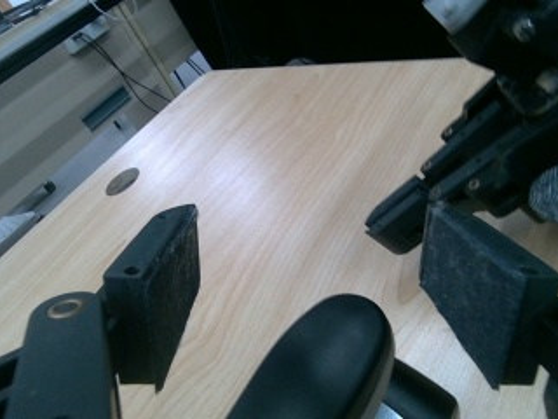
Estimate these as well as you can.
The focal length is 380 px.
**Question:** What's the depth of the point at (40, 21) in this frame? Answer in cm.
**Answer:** 114.5 centimetres from the camera.

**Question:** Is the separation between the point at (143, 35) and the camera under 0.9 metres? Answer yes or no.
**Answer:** no

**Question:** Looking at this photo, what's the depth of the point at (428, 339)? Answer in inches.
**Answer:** Maybe 8.3 inches.

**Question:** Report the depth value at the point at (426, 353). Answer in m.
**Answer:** The point at (426, 353) sits about 0.205 metres away.

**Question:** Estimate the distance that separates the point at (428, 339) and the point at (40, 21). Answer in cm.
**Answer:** About 140.3 centimetres apart.

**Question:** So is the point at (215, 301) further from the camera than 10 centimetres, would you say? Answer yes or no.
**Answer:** yes

